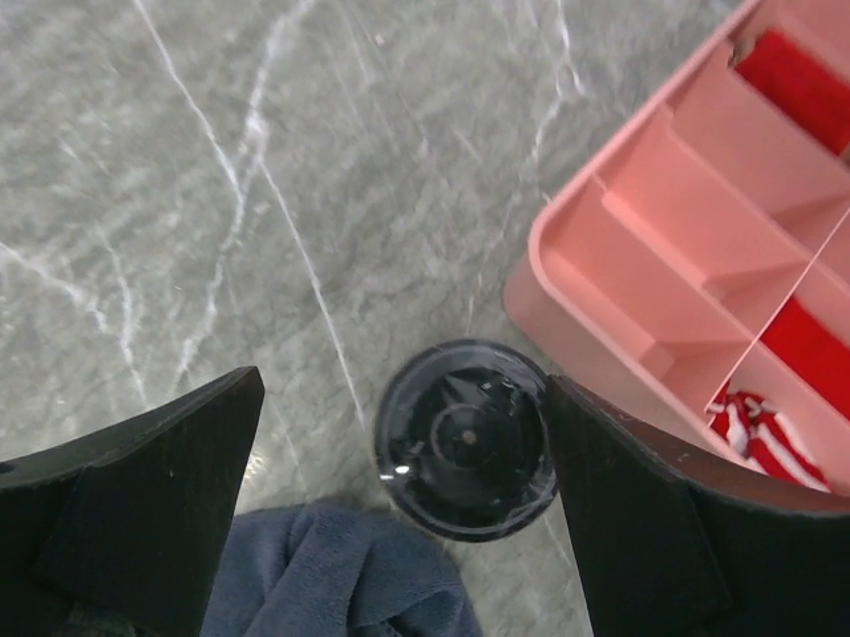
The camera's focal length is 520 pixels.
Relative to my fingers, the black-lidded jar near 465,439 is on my right.
